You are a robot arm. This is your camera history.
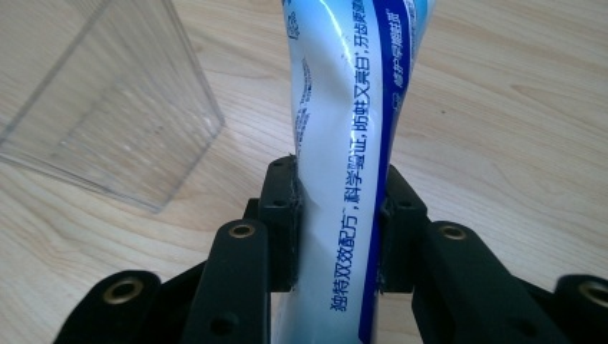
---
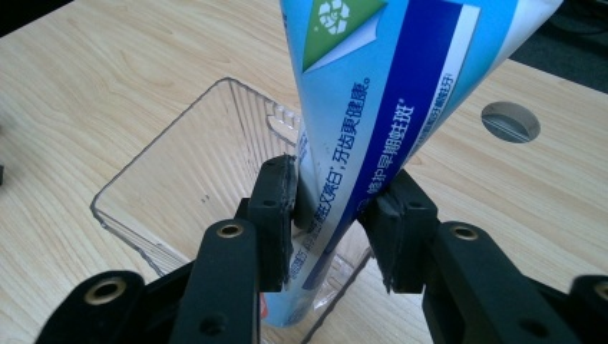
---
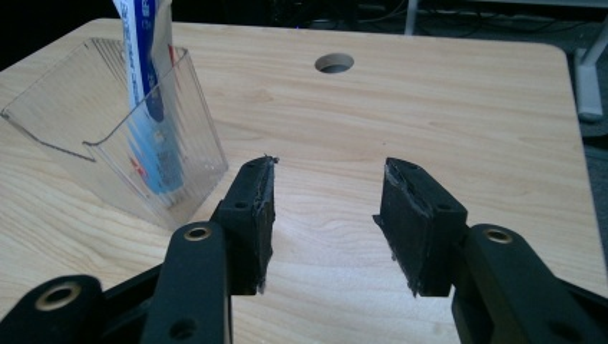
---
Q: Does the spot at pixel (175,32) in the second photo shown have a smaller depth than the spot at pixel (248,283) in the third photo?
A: No.
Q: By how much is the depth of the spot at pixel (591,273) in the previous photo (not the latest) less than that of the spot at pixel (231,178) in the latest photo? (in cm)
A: 7.7
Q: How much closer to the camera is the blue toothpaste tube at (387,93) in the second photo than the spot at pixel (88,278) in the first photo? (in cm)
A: 12.4
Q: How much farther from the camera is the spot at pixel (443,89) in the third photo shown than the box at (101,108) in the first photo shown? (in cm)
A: 21.0
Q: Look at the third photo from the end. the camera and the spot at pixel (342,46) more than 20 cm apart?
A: No.
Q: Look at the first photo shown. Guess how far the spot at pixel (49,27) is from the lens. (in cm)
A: 18.1
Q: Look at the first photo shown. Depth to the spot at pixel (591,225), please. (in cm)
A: 17.4
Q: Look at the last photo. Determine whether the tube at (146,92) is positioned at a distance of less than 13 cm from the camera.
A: No.
